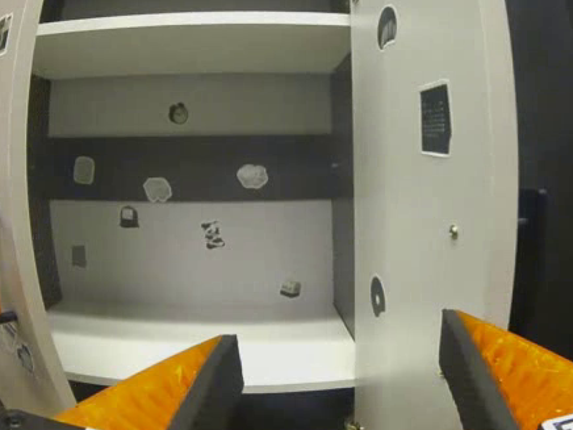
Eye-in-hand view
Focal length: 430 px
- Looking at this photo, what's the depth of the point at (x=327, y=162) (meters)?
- I'd estimate 0.673 meters.
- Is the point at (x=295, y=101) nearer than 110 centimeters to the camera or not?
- Yes.
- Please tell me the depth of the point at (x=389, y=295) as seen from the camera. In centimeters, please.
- Depth: 30.2 centimeters.
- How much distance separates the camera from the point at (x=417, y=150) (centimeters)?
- That's 23.0 centimeters.
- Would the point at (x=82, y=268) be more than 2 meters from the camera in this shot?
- No.
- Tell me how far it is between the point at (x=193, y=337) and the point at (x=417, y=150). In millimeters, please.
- Looks like 478 millimeters.
